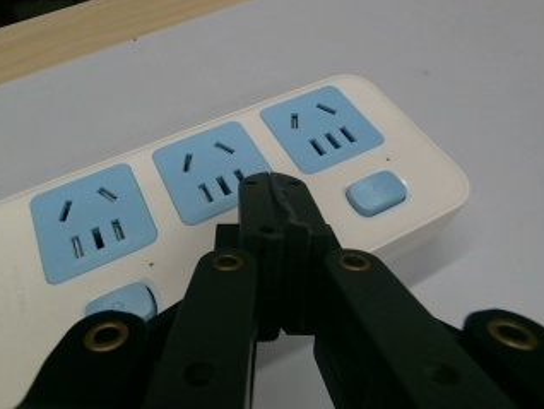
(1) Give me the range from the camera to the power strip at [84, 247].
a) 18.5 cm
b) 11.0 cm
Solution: b
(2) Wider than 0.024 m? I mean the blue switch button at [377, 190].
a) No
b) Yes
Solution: a
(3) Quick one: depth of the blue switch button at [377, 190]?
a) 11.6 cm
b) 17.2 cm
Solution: a
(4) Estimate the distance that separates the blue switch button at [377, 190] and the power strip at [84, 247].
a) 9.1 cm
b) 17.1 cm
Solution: a
